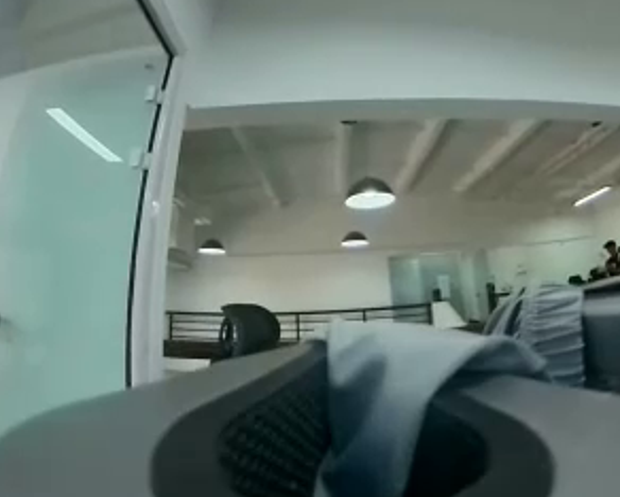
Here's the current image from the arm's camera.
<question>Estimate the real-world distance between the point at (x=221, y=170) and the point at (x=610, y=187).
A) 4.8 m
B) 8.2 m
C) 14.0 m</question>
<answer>B) 8.2 m</answer>
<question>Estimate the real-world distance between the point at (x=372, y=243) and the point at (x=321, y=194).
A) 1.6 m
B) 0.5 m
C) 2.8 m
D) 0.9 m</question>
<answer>A) 1.6 m</answer>
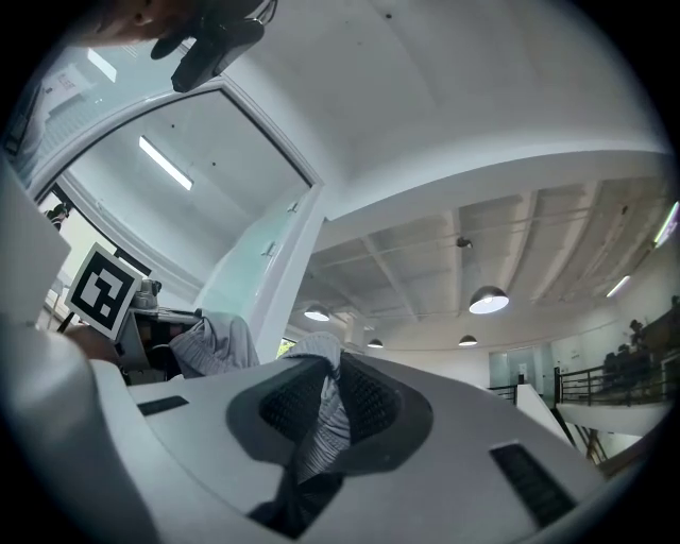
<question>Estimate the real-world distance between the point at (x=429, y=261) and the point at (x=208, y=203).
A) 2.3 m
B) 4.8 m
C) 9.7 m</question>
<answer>B) 4.8 m</answer>
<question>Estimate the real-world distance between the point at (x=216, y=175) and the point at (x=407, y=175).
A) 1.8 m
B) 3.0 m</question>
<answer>B) 3.0 m</answer>
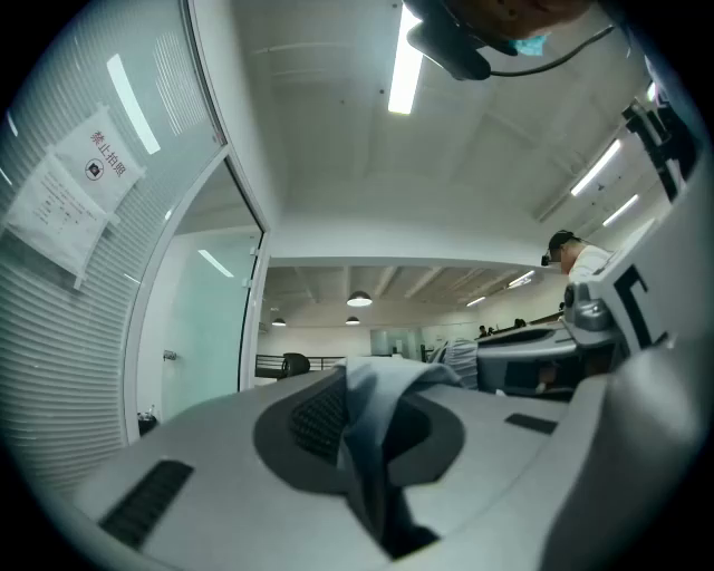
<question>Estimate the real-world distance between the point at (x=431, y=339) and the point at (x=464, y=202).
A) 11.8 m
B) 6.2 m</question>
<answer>B) 6.2 m</answer>
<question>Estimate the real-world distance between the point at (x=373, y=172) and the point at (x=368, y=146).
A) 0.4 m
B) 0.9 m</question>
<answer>A) 0.4 m</answer>
